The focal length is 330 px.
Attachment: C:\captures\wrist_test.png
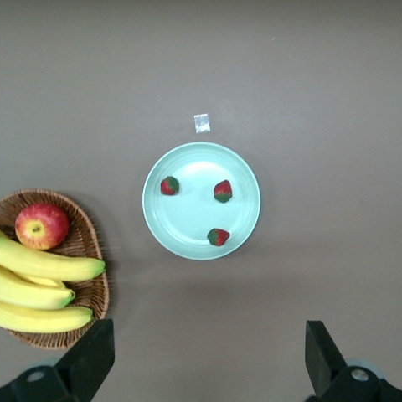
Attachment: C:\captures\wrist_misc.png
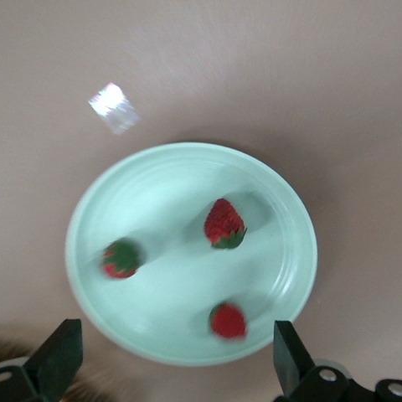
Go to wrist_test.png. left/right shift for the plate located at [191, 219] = Left by 6.0cm
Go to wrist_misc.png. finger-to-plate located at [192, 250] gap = 11.4cm
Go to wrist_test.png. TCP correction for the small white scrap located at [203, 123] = Left by 3.9cm, up by 16.6cm
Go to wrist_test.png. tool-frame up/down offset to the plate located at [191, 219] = Up by 0.2cm
